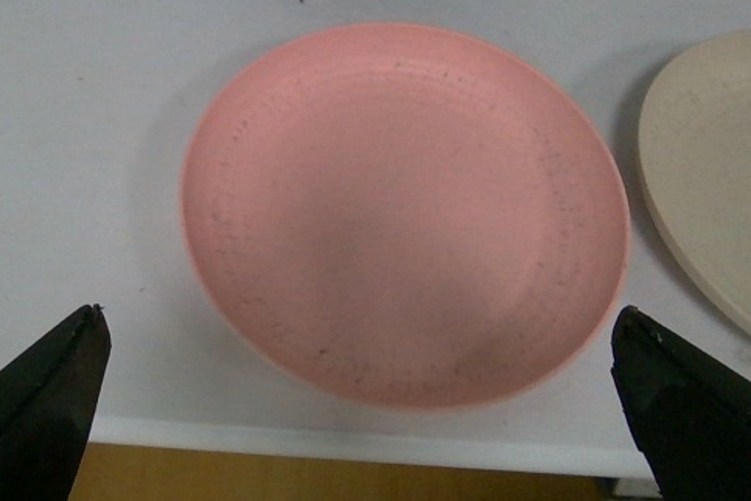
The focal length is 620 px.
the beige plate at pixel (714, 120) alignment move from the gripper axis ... 24 cm to the right, 8 cm down
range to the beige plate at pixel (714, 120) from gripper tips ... 36 cm
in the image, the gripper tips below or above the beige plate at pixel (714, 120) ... below
